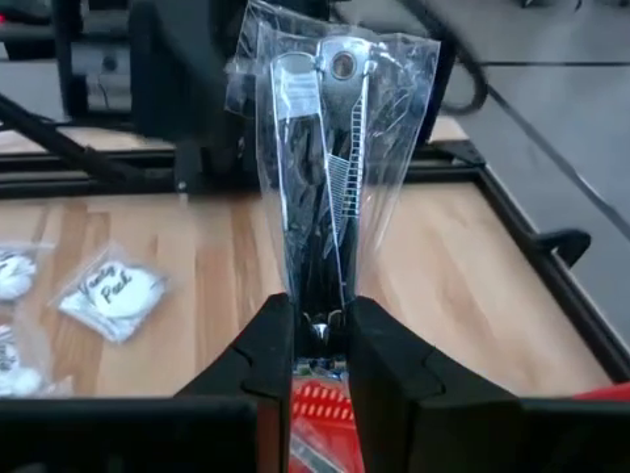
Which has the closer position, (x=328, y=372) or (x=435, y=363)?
(x=435, y=363)

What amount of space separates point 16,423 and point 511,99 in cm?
330.4

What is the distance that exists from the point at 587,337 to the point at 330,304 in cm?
47.3

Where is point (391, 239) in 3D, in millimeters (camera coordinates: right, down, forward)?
(94, 4, 542)

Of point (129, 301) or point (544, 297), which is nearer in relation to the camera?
point (129, 301)

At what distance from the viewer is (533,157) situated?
245.2 cm

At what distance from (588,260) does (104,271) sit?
2.028 m

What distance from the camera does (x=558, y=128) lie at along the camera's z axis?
8.895 feet

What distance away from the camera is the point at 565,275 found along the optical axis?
51.5 centimetres

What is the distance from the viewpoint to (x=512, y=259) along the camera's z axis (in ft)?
1.784

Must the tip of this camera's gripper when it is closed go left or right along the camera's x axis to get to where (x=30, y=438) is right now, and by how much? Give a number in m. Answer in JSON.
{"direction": "left", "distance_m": 0.025}

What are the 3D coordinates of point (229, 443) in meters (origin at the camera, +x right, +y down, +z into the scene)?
(-0.007, 0.018, 0.035)

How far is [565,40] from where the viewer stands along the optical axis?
147.85 inches

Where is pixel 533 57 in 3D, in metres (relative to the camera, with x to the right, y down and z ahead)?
(1.672, -1.378, 3.417)

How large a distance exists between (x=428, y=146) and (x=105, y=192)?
18.50 inches

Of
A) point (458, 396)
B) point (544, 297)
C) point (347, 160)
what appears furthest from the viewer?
point (544, 297)

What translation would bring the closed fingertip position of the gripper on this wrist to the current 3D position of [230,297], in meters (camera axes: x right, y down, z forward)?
(-0.092, 0.046, 0.339)

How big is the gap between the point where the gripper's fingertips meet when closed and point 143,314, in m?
0.349

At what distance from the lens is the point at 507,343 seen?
1.492 ft

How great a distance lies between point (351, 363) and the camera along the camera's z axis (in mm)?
92

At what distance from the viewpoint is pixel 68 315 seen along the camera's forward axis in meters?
0.404

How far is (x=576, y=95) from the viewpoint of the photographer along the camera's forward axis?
305.7 centimetres

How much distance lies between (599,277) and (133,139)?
1.913 metres

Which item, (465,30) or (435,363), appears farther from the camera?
(465,30)

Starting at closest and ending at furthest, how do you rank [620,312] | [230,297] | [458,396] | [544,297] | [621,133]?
1. [458,396]
2. [230,297]
3. [544,297]
4. [620,312]
5. [621,133]

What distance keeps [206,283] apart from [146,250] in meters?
0.086

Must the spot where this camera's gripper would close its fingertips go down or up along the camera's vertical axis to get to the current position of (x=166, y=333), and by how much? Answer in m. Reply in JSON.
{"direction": "down", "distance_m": 0.076}
